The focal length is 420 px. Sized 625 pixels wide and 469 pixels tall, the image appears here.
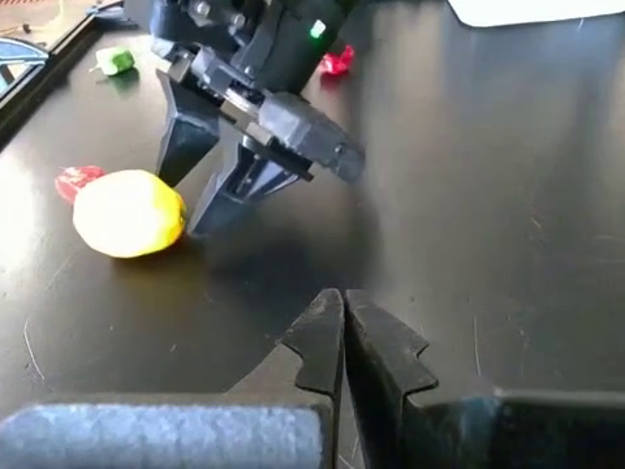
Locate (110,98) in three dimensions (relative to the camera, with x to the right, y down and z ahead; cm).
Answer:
(-21.5, -14.4, 44.4)

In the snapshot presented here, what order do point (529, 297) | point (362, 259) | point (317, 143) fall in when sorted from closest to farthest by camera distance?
point (317, 143) → point (529, 297) → point (362, 259)

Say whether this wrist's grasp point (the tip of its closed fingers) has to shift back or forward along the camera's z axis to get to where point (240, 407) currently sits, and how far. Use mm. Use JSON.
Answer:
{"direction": "back", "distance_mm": 75}

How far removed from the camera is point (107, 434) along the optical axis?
0.03 m

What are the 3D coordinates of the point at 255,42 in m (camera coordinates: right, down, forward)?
(-0.030, -0.101, 0.222)

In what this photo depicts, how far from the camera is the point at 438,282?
0.24 m

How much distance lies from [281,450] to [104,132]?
42.4 cm

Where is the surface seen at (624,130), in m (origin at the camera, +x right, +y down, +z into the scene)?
(0.231, -0.077, 0.313)

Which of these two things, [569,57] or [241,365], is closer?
[241,365]

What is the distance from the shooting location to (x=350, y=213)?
11.14 inches

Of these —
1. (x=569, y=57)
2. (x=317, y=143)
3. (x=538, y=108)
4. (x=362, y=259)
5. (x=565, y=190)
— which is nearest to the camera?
(x=317, y=143)

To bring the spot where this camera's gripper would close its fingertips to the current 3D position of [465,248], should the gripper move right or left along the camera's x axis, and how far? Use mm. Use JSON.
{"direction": "right", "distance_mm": 82}

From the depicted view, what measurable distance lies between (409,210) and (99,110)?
0.34 metres

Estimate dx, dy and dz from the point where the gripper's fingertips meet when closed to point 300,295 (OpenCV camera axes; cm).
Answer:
(-1.6, 1.5, 13.2)

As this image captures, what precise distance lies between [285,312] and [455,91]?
263 millimetres

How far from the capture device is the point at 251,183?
0.25 meters

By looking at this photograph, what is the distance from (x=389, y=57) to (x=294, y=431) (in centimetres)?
45.5

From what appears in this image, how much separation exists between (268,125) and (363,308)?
0.428 ft

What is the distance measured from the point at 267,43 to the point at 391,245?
5.32 inches

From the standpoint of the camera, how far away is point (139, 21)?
205mm

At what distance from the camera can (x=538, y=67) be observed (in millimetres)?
393

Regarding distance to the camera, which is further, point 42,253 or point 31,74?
point 31,74

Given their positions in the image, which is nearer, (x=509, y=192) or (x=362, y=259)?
(x=362, y=259)

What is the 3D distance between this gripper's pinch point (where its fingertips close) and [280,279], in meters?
0.14

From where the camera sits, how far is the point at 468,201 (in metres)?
0.28

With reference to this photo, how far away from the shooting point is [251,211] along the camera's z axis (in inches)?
11.58

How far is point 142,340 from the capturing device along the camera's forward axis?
0.23 metres
